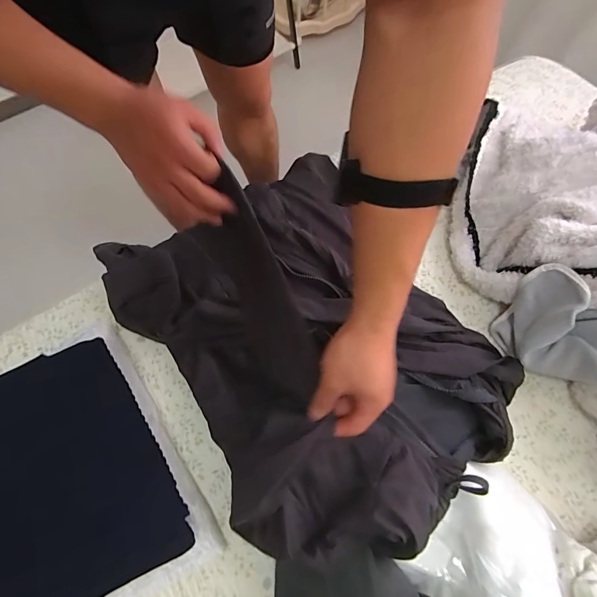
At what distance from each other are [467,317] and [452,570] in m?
0.31

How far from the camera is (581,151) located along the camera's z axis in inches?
19.43

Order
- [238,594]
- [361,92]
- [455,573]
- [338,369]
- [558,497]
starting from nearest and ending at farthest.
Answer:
[361,92] → [338,369] → [455,573] → [238,594] → [558,497]

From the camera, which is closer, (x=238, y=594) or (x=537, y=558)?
(x=537, y=558)

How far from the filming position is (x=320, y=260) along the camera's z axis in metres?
0.54

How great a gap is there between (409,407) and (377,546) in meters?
0.15

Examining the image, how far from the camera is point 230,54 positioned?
0.53 meters

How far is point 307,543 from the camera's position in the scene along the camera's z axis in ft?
1.26

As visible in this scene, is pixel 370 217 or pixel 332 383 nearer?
pixel 370 217

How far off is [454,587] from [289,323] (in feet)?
1.06

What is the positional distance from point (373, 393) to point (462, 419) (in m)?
0.17

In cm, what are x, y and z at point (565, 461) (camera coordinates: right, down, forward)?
(35.2, 21.5, 48.6)

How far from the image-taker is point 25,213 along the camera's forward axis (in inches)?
50.43

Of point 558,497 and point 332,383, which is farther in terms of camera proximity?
point 558,497

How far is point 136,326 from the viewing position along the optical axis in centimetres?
49.3

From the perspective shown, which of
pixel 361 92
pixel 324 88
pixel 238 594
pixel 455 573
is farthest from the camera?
pixel 324 88

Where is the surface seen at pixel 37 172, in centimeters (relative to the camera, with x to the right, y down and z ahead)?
(-91.4, -44.2, 129.2)

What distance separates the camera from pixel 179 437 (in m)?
0.48

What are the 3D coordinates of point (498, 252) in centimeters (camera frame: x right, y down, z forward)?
(28.9, -6.6, 53.3)

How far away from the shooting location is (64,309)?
531mm

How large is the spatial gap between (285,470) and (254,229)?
0.25 metres

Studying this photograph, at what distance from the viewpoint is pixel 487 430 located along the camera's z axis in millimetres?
434

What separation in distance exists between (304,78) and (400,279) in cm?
132.6
